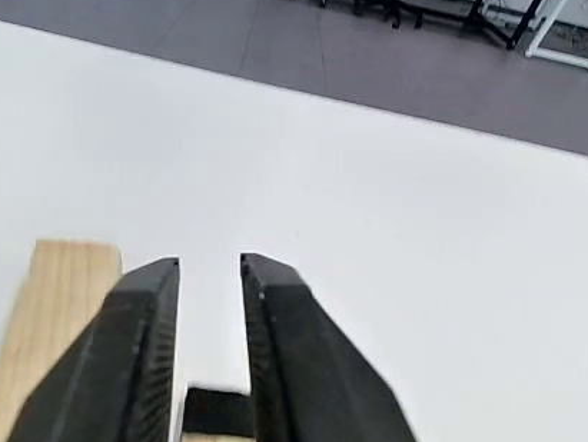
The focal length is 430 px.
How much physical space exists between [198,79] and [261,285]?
0.990ft

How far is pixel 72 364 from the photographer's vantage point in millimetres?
57

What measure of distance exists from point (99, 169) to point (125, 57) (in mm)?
151

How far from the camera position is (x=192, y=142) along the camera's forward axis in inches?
10.88

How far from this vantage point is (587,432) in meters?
0.197

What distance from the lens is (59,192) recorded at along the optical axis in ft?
0.697

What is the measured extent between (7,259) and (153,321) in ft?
0.489

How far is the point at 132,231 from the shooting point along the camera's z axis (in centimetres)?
20.6

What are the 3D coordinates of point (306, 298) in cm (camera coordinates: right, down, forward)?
(0.2, 1.3, 7.4)

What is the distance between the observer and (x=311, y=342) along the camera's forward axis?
0.215 ft

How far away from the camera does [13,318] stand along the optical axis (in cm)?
13.3

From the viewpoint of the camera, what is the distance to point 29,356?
0.127m

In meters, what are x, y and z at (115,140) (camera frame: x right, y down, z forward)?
(-0.112, -0.050, 0.257)

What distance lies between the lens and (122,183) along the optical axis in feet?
0.755

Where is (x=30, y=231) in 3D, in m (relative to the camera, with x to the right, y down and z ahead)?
(-0.125, 0.005, 0.189)

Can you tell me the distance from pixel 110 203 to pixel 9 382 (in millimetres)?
113
